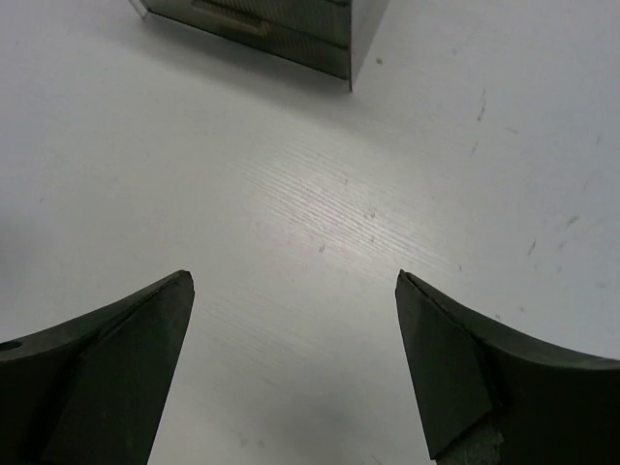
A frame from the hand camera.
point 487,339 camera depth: 8.2 centimeters
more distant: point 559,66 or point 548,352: point 559,66
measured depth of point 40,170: 39.9 centimeters
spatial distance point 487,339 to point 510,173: 31.3 centimeters
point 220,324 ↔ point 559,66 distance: 40.4 centimeters
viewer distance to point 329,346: 34.0 centimeters
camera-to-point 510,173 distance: 34.7 centimeters
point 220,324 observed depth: 35.4 centimeters
